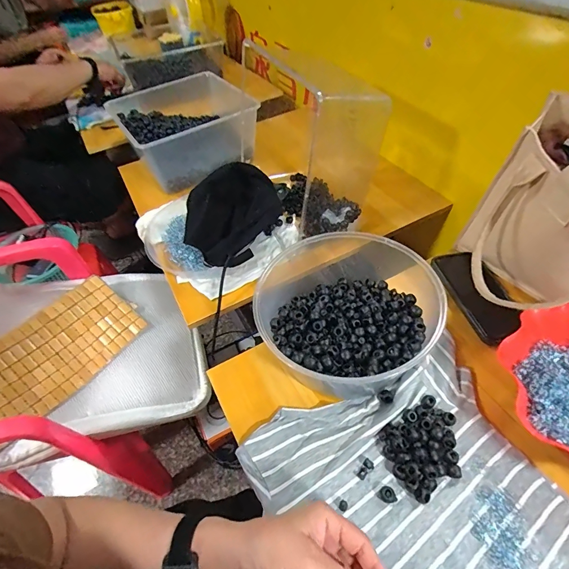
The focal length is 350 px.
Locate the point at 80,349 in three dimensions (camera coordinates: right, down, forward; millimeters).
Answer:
(-432, 139, 742)

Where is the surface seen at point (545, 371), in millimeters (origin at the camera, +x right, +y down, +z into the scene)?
(303, 102, 415)

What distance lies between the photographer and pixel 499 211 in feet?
1.47

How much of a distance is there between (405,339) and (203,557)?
31.3cm

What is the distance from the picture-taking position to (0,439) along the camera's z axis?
19.54 inches

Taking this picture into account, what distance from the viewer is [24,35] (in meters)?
1.59

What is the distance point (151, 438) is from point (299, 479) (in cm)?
72.1

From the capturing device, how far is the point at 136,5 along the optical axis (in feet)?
5.81

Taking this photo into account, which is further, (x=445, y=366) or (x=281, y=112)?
(x=281, y=112)

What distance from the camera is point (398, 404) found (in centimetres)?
42.6

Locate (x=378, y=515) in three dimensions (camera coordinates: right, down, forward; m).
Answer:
(0.097, 0.240, 0.368)

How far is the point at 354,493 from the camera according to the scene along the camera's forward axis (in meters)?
0.38

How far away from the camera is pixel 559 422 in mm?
369

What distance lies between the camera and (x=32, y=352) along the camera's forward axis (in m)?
0.71

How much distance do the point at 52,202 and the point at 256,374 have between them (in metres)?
1.02

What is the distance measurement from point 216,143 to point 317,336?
0.64 metres

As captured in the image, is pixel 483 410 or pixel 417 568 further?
pixel 483 410

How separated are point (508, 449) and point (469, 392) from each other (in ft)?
0.23

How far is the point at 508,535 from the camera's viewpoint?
1.143 ft

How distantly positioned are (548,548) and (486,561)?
0.06 meters

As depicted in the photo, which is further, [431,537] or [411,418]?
[411,418]

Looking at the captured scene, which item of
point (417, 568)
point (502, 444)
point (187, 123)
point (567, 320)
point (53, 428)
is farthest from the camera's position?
point (187, 123)

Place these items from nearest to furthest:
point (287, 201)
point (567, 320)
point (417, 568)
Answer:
point (417, 568) < point (567, 320) < point (287, 201)
